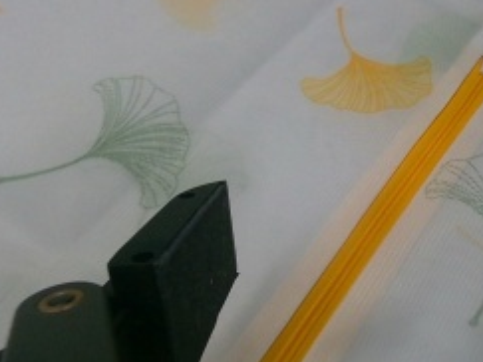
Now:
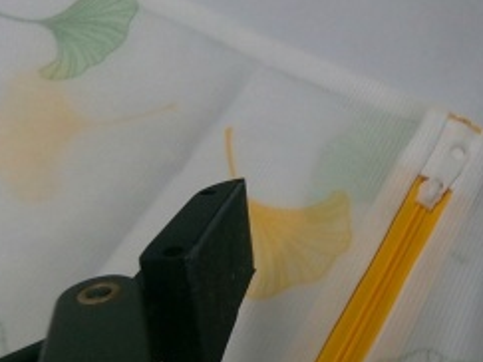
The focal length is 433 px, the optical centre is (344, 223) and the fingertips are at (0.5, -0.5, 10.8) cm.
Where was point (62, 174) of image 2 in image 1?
[217, 16]
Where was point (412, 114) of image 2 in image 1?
[478, 19]
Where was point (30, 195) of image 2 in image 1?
[192, 27]
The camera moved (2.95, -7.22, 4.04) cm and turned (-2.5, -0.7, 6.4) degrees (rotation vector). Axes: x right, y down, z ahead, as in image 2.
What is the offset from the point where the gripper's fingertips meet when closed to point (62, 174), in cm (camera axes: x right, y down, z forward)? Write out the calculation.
Same point in image 1: (217, 16)
Lens distortion: small
Without the rotation = (217, 16) rotated by (2.5, 0.7, -6.4) degrees = (196, 9)
Shift in y = 9 - 174 = -165 px
Pixels from centre = 9 - 223 = -214 px
Depth = (focal length × move down - pixels from centre × move ahead) / shift = (433 × (-7.22) - (-214) × 4.04) / (-165) = (-3126.26 - (-864.56)) / (-165) = -2261.7 / (-165) = 13.7 cm
Right of the camera = (x - centre x) × depth / focal length = (62 - 344) × 13.7 / 433 = -8.9 cm
Down from the camera = (y - centre y) × depth / focal length = (174 - 223) × 13.7 / 433 = -1.6 cm
Offset = (right, down, depth) - fingertips = (-8.9, -1.6, 13.7) - (0.5, -0.5, 10.8) = (-9.4, -1.1, 2.9) cm
Between the fingers? no
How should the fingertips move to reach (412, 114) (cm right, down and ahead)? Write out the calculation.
Same point in image 1: (478, 19)
Lens distortion: small
Without the rotation = (478, 19) rotated by (2.5, 0.7, -6.4) degrees = (462, -20)
Shift in y = -20 - 114 = -134 px
Pixels from centre = -20 - 223 = -243 px
Depth = (focal length × move down - pixels from centre × move ahead) / shift = (433 × (-7.22) - (-243) × 4.04) / (-134) = (-3126.26 - (-981.72)) / (-134) = -2144.54 / (-134) = 16.0 cm
Right of the camera = (x - centre x) × depth / focal length = (412 - 344) × 16.0 / 433 = 2.5 cm
Down from the camera = (y - centre y) × depth / focal length = (114 - 223) × 16.0 / 433 = -4.0 cm
Offset = (right, down, depth) - fingertips = (2.5, -4.0, 16.0) - (0.5, -0.5, 10.8) = (2.0, -3.5, 5.2) cm
Between the fingers? no
